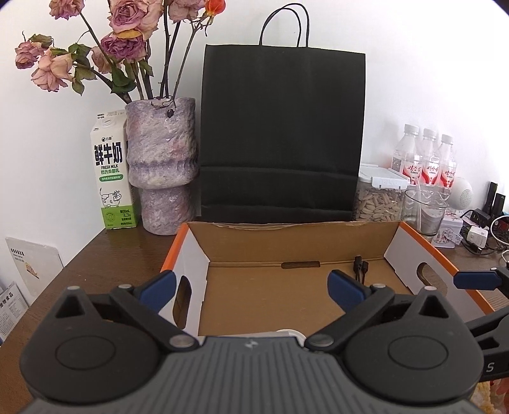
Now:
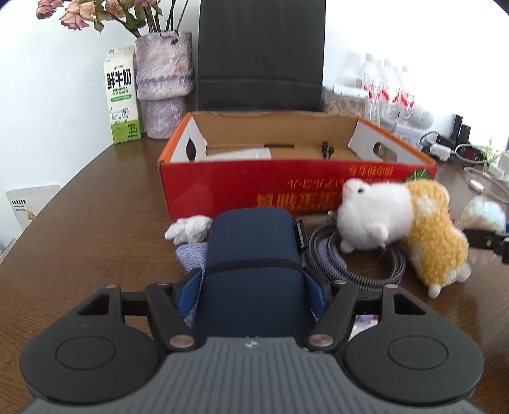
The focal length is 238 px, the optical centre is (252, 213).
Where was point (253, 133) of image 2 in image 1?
[268, 249]
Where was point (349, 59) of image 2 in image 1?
[386, 130]
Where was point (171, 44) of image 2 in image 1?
[166, 117]
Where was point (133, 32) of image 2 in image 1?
[121, 96]
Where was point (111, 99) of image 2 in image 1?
[100, 178]
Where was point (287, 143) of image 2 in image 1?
[310, 260]
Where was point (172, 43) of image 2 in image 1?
[167, 116]
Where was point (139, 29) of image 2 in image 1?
[129, 92]
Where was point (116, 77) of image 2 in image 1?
[105, 152]
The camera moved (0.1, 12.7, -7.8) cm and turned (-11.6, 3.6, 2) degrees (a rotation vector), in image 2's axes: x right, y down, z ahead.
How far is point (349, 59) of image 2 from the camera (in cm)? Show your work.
In image 1: (386, 130)
Lens distortion: too large to triangulate
Estimated depth ≈ 48.0 cm
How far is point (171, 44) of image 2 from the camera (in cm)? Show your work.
In image 1: (166, 117)
Lens distortion: too large to triangulate
Estimated depth ≈ 36.2 cm
